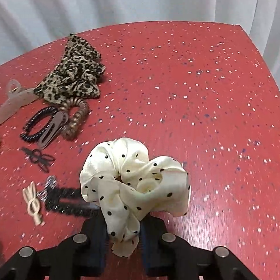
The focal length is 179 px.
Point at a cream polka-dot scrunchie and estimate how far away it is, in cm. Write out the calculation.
Position in the image: (133, 176)
Endpoints: (101, 210), (170, 156)
Apparent size = √((170 − 101)² + (210 − 156)²) = 88 px
Physical size ≈ 5.3 cm
Distance = focal length × physical size / apparent size = 179 × 5.3 / 88 = 10.8 cm
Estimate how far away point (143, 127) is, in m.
0.192
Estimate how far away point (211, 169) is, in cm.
16.3
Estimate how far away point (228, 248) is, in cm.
13.4
